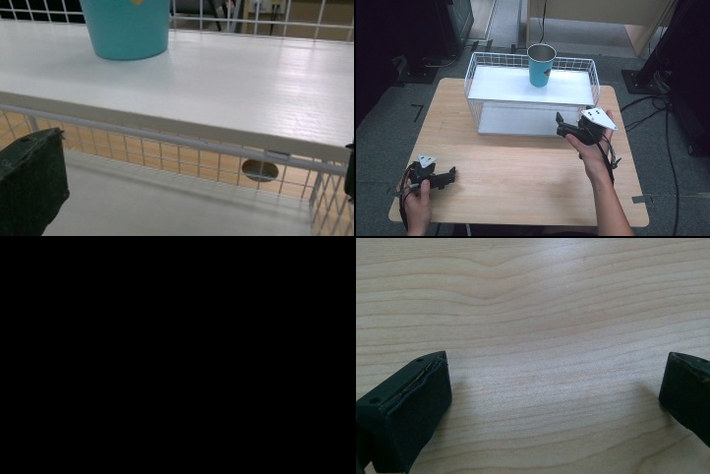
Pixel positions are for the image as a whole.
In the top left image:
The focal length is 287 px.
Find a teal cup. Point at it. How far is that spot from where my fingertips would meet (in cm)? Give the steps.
Where the fingertips would meet: pixel (203, 140), depth ~ 11.2 cm
Teal cup: pixel (121, 6), depth ~ 18.7 cm
Ahead = object depth - fingertip depth = 18.7 - 11.2 = 7.5 cm
Right of the fingertips ~ -4.8 cm
Down from the fingertips ~ -8.3 cm
Straight-line distance = sqrt(ahead**2 + right**2 + down**2) = sqrt(7.5**2 + (-4.8)**2 + (-8.3)**2) = 12.2 cm
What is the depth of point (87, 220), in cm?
32.9
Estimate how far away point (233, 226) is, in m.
0.314
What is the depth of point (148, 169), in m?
0.397
